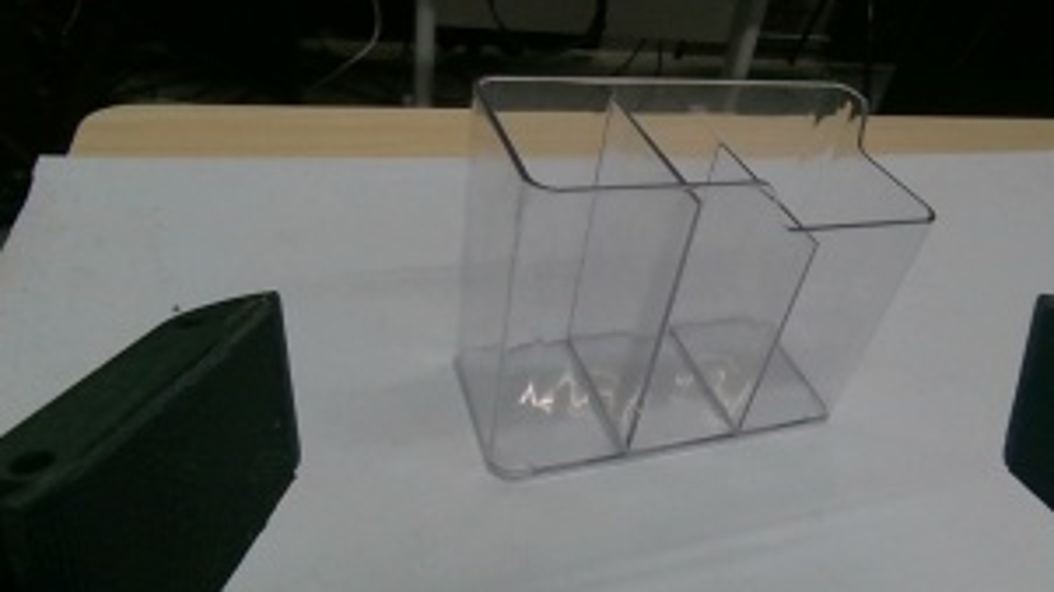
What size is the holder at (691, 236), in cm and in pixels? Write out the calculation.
Actual size ≈ 13.1 cm
Edges: (465, 276), (899, 283)
Size in pixels = √((899 - 465)² + (283 - 276)²) = 434 px
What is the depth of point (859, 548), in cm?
23.3
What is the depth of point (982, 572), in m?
0.233
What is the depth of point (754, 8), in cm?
170.8
